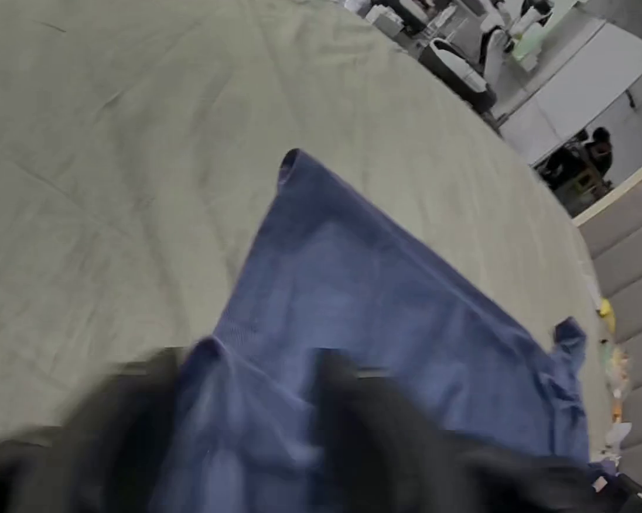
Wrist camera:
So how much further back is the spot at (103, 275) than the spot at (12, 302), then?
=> by 33 mm
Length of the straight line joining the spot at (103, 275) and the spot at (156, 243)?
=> About 34 mm.
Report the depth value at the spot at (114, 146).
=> 163 mm, roughly.
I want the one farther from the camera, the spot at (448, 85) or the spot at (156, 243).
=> I'd go with the spot at (448, 85).
